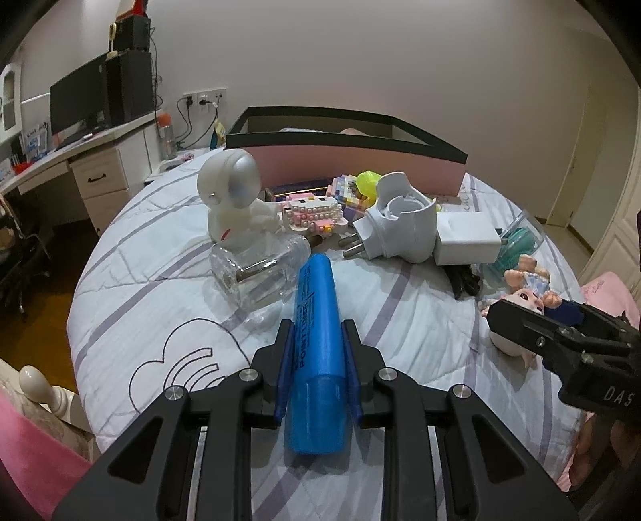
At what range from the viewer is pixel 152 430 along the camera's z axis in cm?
4.8

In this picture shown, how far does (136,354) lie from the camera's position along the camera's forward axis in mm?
96

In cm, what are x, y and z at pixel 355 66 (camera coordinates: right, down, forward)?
(22.6, -107.9, 102.0)

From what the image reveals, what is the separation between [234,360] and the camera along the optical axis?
0.104 metres

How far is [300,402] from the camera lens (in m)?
0.083

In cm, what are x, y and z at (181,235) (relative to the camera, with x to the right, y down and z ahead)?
(-10.3, -2.2, 17.0)

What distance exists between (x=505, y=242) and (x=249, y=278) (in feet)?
0.616

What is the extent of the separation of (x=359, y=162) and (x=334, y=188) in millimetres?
59

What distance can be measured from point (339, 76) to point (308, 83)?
0.172 m

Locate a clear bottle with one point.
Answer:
(257, 273)

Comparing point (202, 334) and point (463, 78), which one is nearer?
point (202, 334)

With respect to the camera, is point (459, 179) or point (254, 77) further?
point (254, 77)

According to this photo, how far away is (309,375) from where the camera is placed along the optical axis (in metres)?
0.089

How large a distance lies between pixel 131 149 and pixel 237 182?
3.445ft

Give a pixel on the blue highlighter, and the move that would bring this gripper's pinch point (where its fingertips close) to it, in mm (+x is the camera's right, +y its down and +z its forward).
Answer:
(317,349), offset (1, 0, -34)

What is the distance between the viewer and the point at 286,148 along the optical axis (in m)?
0.212

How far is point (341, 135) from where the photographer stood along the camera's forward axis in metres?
0.211

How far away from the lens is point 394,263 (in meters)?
0.165

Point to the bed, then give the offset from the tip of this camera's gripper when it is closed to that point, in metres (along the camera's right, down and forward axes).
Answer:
(160,321), offset (-0.084, -0.003, -0.017)

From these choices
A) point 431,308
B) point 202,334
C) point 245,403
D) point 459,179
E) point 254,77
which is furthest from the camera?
point 254,77
